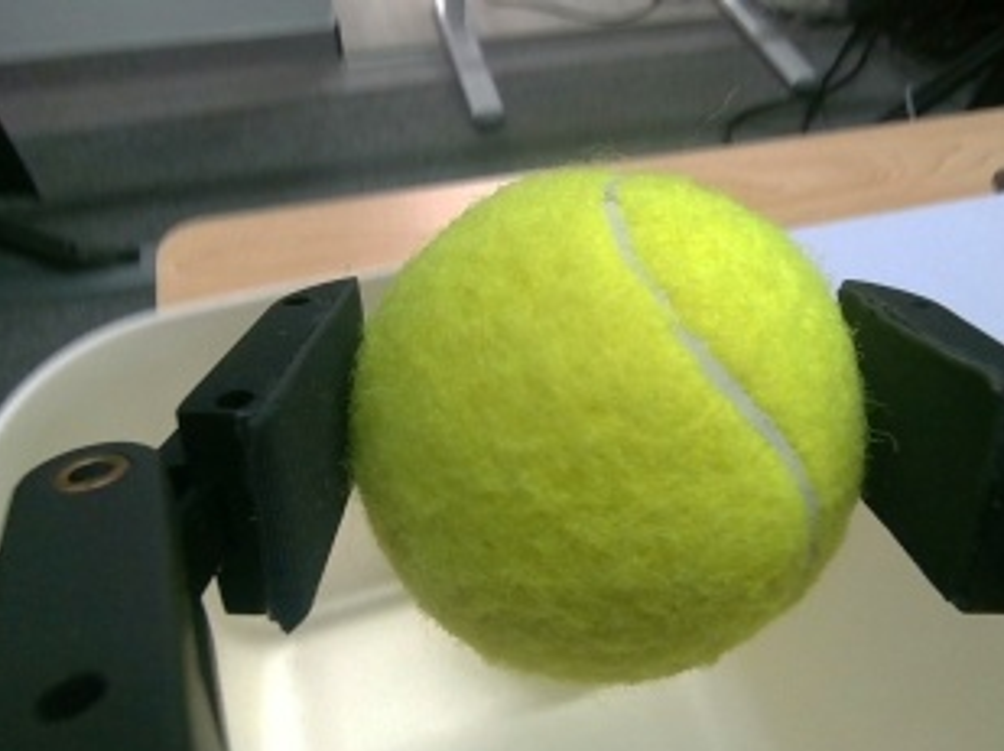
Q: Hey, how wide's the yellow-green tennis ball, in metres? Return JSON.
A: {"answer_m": 0.066}
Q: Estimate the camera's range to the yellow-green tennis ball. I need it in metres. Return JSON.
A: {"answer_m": 0.077}
